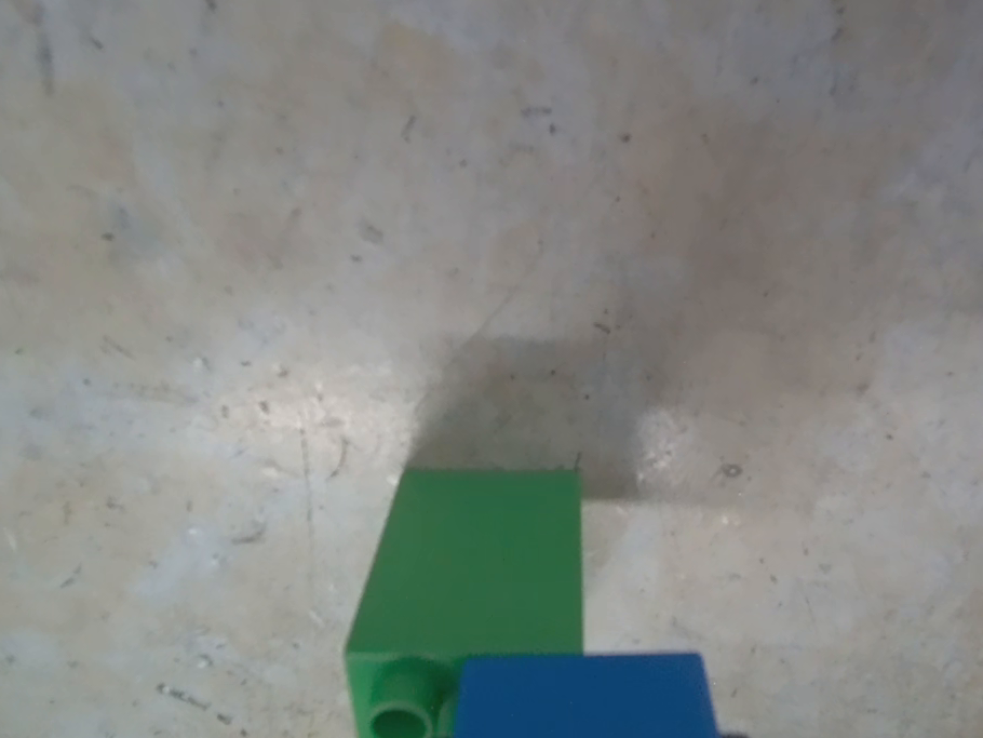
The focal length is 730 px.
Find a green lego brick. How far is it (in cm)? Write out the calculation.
Position in the image: (473, 587)
Edge pixels: (347, 642), (582, 642)
Size in the image = 582 - 347 = 235 px
Physical size ≈ 3.2 cm
Depth = focal length * physical size / size in the image = 730 * 3.2 / 235 = 9.9 cm
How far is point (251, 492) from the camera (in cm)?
13.2
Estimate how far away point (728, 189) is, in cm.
10.9
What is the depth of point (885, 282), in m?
0.116
